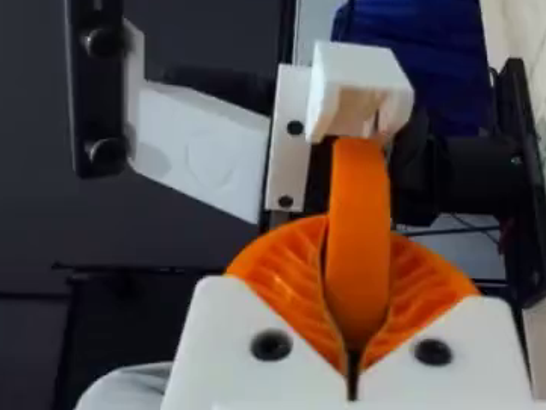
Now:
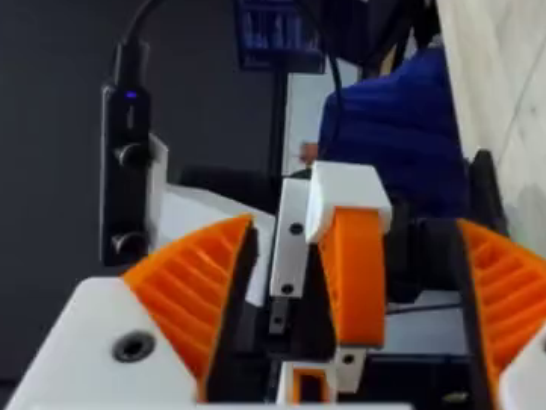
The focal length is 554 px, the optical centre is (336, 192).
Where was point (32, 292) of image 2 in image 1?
[36, 213]
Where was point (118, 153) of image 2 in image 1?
[84, 39]
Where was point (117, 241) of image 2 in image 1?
[90, 148]
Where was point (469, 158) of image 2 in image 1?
[496, 68]
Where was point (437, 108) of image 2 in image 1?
[457, 23]
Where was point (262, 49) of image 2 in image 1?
out of view
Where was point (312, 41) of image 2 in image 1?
out of view
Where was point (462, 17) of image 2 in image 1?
out of view
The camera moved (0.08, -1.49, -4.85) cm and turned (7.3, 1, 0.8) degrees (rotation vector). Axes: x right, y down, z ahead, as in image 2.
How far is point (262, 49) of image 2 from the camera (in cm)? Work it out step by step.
Same point in image 1: out of view, so can't triangulate
Depth: about 139.4 cm
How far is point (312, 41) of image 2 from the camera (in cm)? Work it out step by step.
Same point in image 1: out of view, so can't triangulate
Depth: about 138.2 cm
